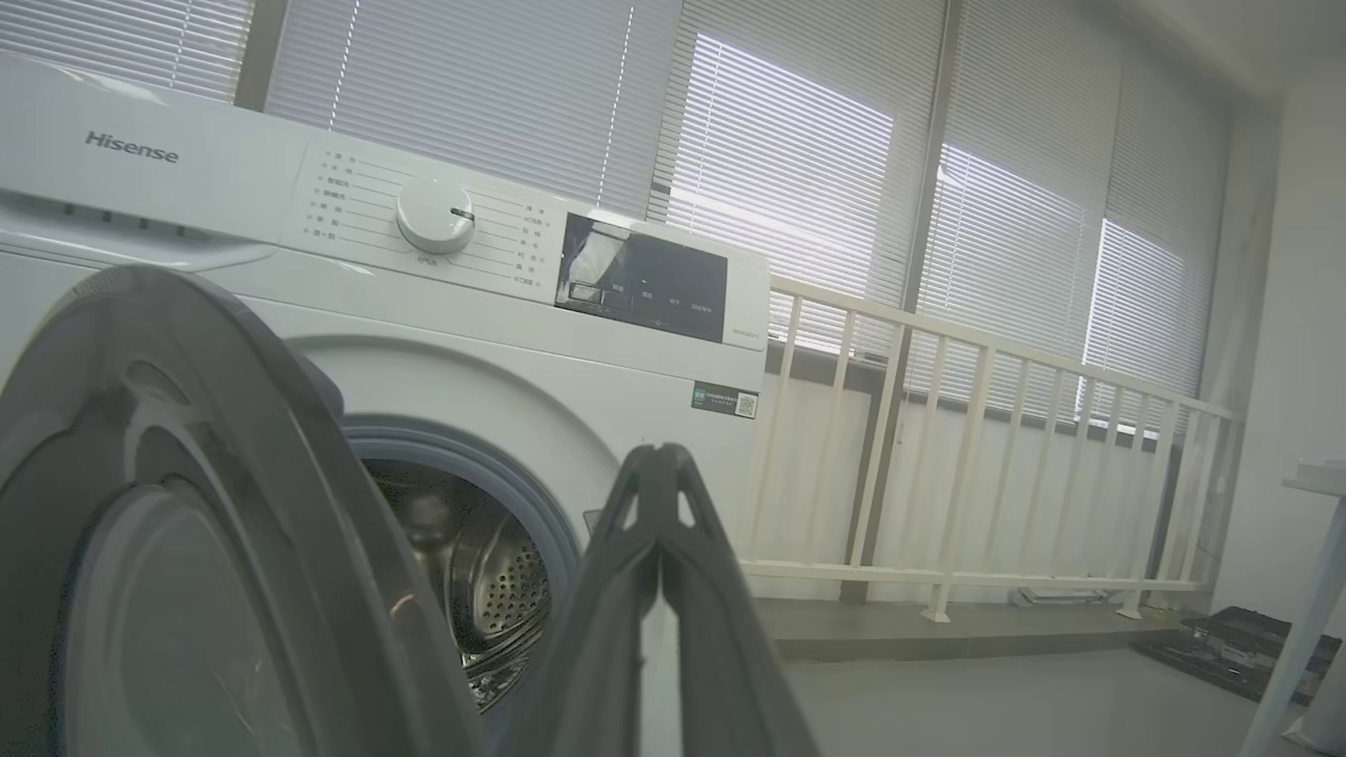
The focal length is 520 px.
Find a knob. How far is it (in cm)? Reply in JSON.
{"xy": [436, 219], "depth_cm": 37.9}
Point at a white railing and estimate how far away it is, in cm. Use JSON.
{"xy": [1081, 545], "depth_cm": 147.1}
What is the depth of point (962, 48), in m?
1.49
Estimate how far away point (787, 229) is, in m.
1.34
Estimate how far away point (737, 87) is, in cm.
129.5
